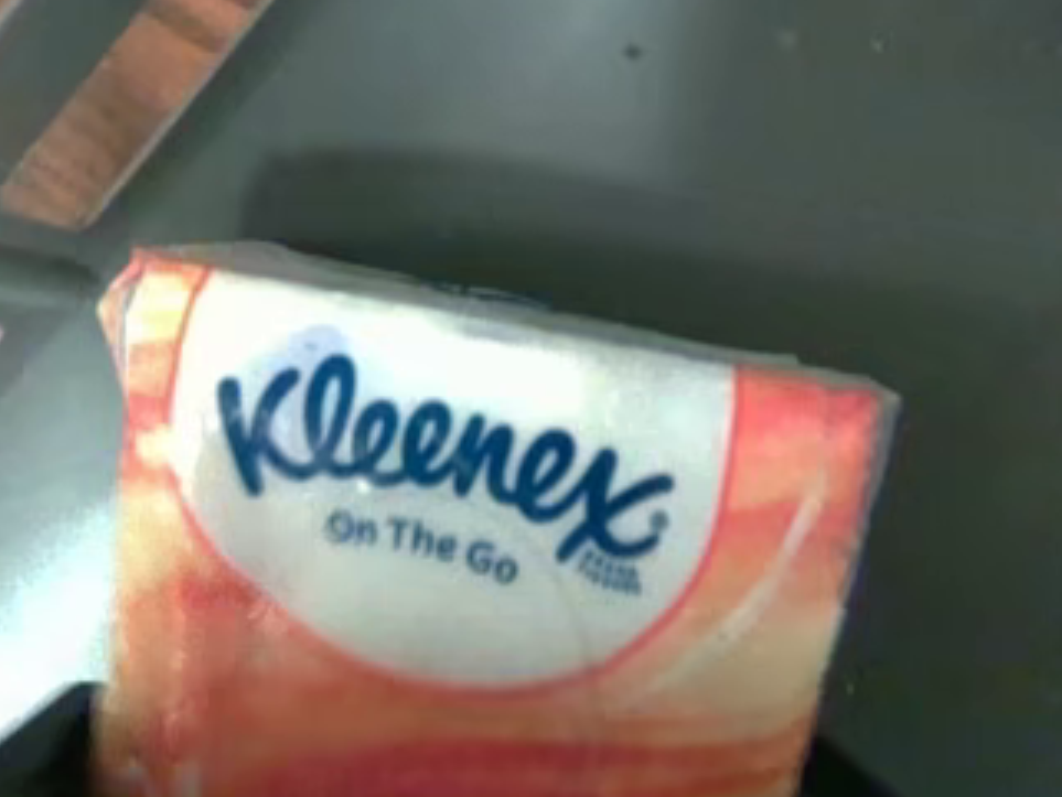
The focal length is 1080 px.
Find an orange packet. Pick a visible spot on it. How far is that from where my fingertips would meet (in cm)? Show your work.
Where the fingertips would meet: pixel (391, 737), depth ≈ 9.5 cm
Orange packet: pixel (494, 517), depth ≈ 6.9 cm
Ahead = object depth − fingertip depth = 6.9 − 9.5 = -2.6 cm
Right of the fingertips ≈ 0.7 cm
Down from the fingertips ≈ -2.4 cm
Straight-line distance = √(ahead² + right² + down²) = √((-2.6)² + 0.7² + (-2.4)²) = 3.6 cm
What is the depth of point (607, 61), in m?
0.10
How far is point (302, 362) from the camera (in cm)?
6.9
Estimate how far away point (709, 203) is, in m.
0.10
